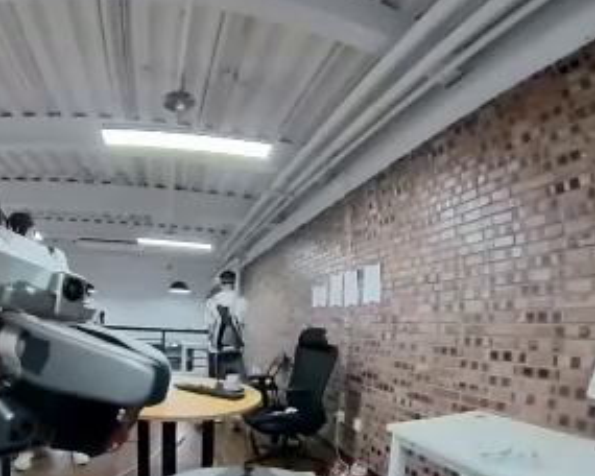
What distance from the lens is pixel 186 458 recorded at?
6.448 feet

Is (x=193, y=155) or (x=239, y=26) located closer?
(x=239, y=26)

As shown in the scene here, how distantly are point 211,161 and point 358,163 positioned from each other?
1.604 metres

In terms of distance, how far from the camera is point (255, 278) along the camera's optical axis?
17.516 feet

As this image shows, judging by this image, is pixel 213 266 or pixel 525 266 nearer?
pixel 525 266

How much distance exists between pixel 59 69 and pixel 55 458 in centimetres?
297.5

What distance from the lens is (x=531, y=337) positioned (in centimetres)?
120.9

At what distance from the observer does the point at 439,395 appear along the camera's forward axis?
5.166 ft

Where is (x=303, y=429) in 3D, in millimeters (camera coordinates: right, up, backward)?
(77, -1331, -1954)

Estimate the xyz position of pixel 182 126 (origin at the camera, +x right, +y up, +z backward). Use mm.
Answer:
(-1039, 1083, -2866)

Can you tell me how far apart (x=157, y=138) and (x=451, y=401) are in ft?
7.837

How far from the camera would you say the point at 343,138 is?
2.368 metres

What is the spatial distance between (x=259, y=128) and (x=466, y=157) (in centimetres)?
186.7

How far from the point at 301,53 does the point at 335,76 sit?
326 millimetres

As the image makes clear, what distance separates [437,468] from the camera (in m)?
1.421

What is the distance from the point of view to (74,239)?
428.0 centimetres

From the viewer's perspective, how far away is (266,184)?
4199 mm

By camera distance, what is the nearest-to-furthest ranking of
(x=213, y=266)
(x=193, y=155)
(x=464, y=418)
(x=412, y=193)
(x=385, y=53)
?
(x=464, y=418) < (x=385, y=53) < (x=412, y=193) < (x=193, y=155) < (x=213, y=266)

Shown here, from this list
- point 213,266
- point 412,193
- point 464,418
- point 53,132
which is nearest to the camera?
point 464,418

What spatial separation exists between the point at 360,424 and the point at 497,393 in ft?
3.968

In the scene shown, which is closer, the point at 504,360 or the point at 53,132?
the point at 504,360

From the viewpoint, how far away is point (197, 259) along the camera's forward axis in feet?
15.982

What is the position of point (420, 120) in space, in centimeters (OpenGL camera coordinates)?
(83.0, 81.1, -213.3)
